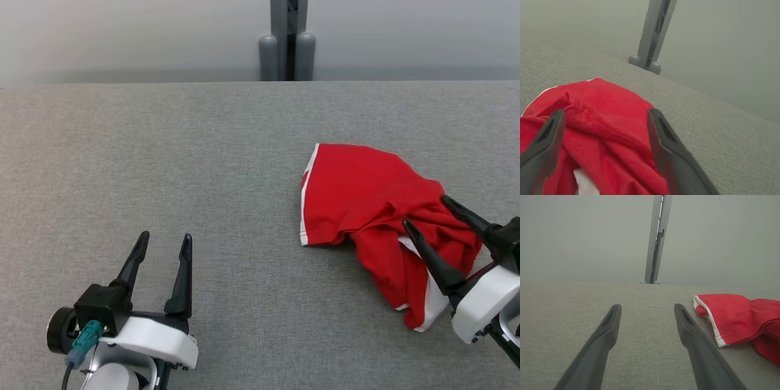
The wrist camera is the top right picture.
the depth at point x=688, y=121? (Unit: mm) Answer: Looking through the camera, point x=688, y=121 is about 305 mm away.
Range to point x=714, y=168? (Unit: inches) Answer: In camera coordinates, point x=714, y=168 has a depth of 9.8 in.
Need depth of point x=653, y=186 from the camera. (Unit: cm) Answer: The depth of point x=653, y=186 is 13.1 cm.
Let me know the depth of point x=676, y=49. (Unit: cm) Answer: From where the picture was taken, point x=676, y=49 is about 64.0 cm away.
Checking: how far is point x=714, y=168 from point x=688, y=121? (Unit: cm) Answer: The direct distance between point x=714, y=168 and point x=688, y=121 works out to 7.5 cm.
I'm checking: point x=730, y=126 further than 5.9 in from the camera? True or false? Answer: True.
